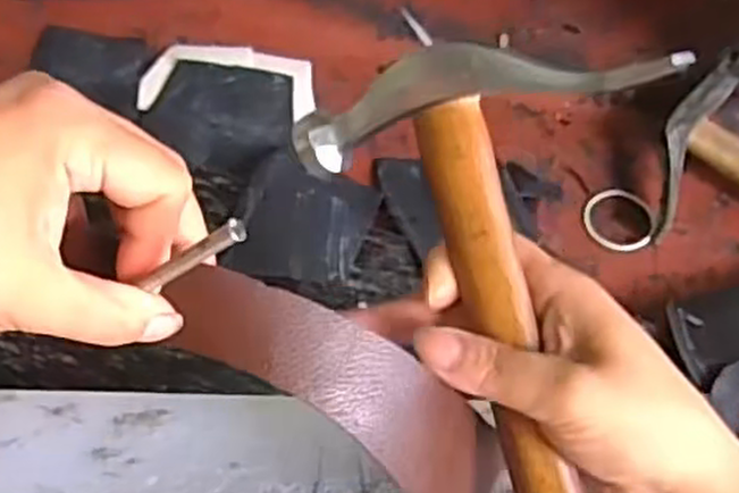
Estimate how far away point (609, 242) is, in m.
0.542
